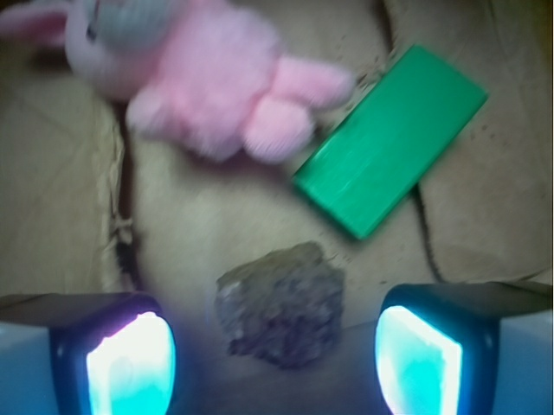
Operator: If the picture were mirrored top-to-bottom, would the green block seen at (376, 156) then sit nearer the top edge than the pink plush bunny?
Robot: yes
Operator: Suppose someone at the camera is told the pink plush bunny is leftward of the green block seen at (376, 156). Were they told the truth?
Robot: yes
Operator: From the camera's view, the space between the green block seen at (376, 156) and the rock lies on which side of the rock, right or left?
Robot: right
